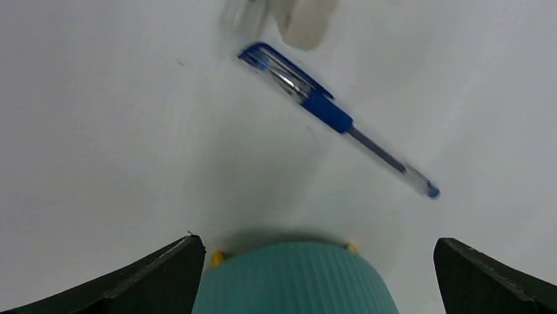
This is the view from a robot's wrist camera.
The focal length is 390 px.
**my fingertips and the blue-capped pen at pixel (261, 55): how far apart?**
8.6 cm

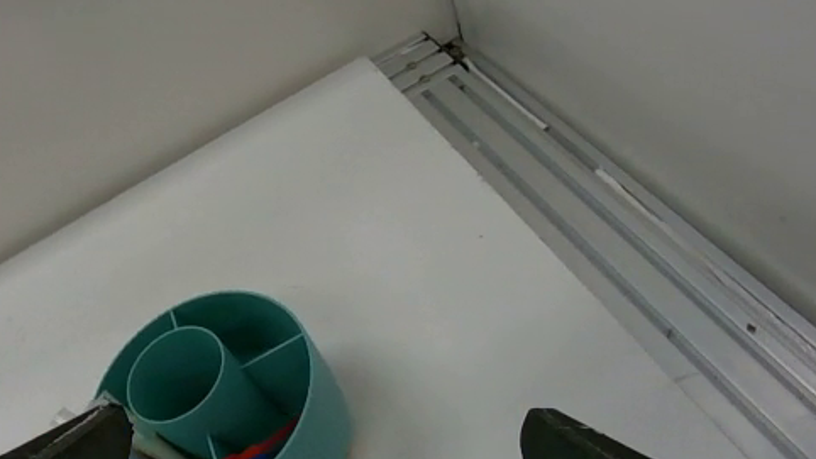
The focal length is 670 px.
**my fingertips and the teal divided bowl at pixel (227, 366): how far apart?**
22.3 cm

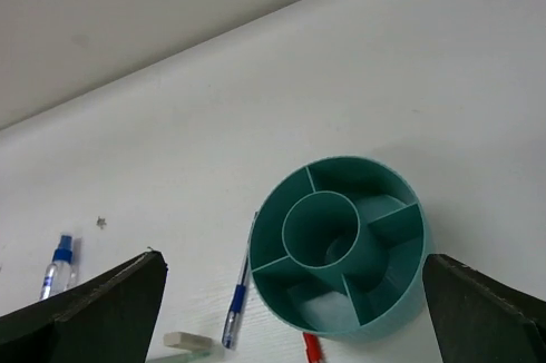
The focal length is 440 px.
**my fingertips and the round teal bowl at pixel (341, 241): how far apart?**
26.1 cm

